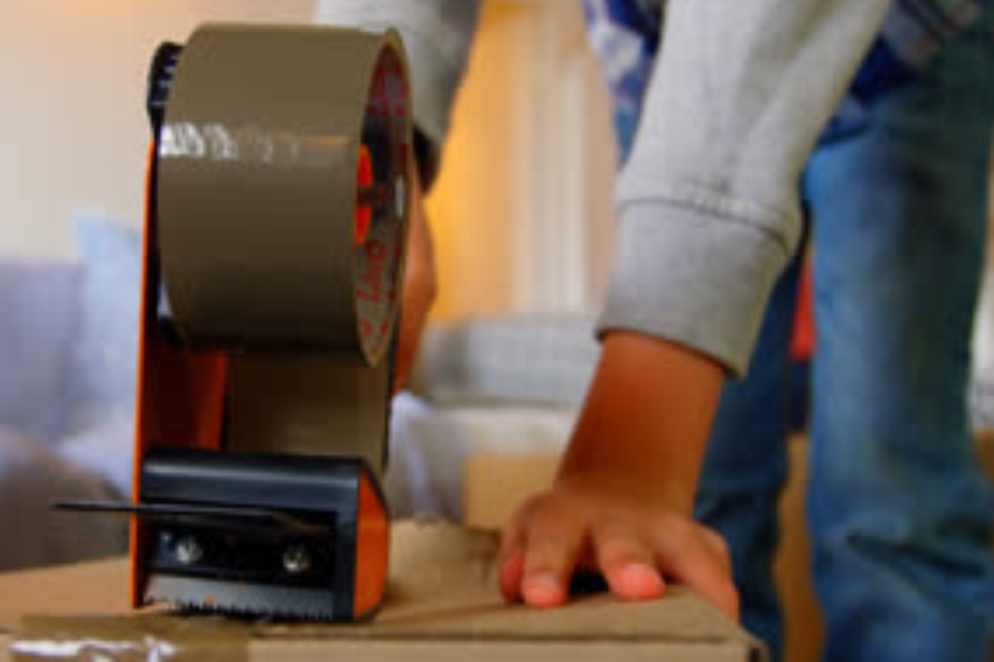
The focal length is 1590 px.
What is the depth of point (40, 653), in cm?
35.7
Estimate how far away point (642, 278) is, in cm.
49.7
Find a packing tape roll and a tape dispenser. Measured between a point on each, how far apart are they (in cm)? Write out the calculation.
Packing tape roll: pixel (285, 190), depth ~ 38.0 cm
Tape dispenser: pixel (271, 320), depth ~ 40.0 cm
Gap across the image ~ 3.0 cm
Depth gap = 40.0 - 38.0 = 2.0 cm
Total distance = sqrt(gap across the image**2 + depth gap**2) = sqrt(3.0**2 + 2.0**2) = 3.6 cm
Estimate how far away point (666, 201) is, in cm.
49.7
